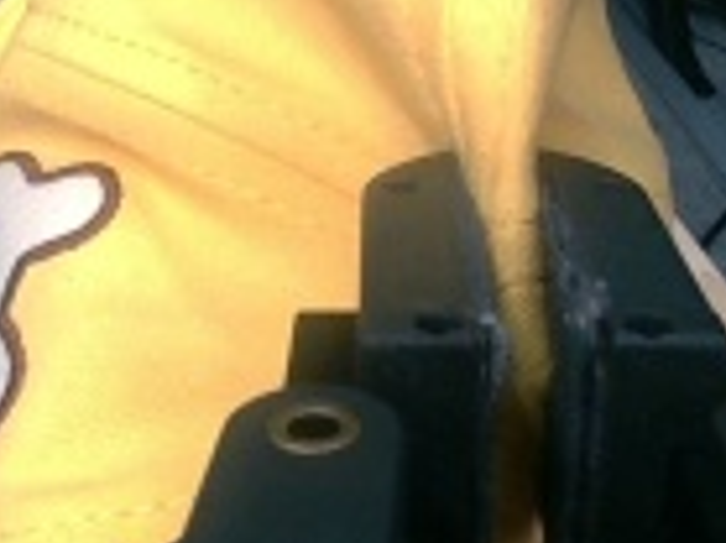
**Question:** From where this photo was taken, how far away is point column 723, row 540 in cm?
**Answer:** Roughly 7.1 centimetres

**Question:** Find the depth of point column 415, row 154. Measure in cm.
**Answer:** Roughly 11.8 centimetres

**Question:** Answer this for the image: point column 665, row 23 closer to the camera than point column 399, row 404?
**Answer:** No

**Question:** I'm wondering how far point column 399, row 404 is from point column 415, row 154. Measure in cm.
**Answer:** Roughly 4.5 centimetres

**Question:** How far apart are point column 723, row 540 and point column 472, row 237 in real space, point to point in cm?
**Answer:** Roughly 3.2 centimetres

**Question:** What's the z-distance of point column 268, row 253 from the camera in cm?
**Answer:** Roughly 12.3 centimetres

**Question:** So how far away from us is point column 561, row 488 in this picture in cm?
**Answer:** Roughly 8.5 centimetres

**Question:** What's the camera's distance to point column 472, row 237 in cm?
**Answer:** Roughly 9.3 centimetres

